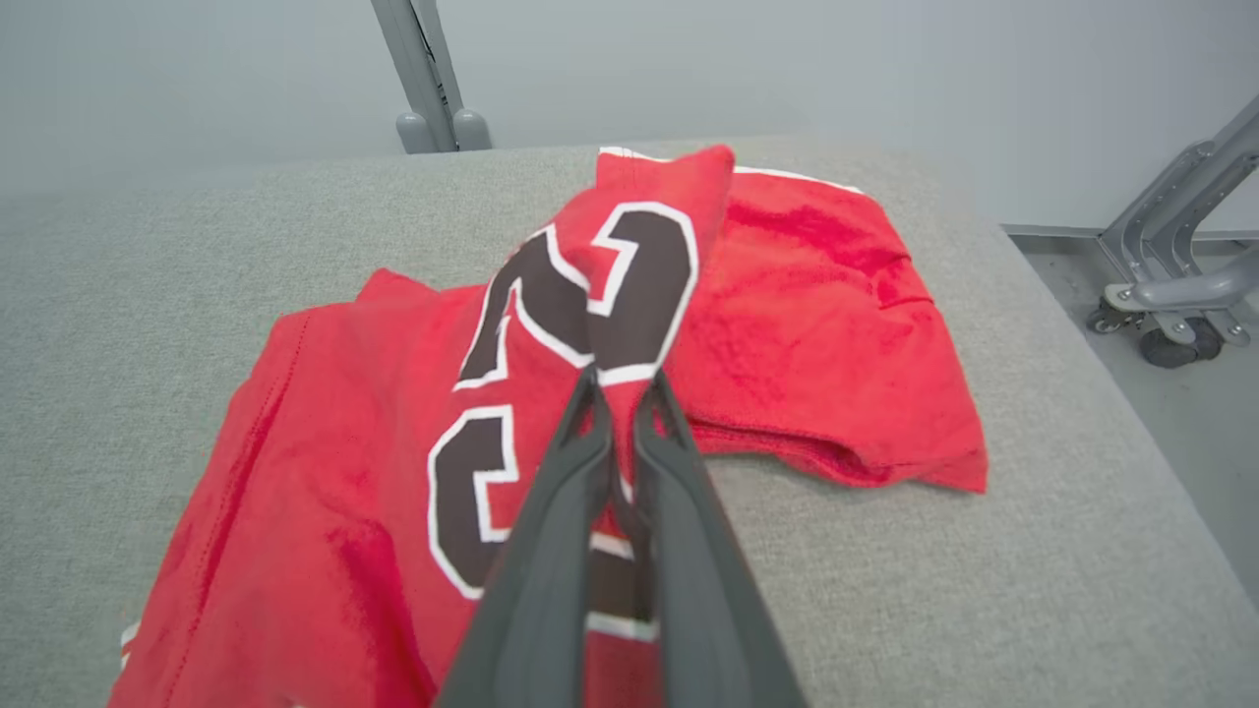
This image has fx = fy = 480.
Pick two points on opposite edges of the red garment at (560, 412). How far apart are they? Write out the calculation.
True size ≈ 32.7 cm
Opposite edges: (161, 567), (914, 275)
Apparent size = √((914 - 161)² + (567 - 275)²) = 808 px
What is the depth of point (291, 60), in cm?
52.0
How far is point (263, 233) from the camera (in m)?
0.28
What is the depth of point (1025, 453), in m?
0.21
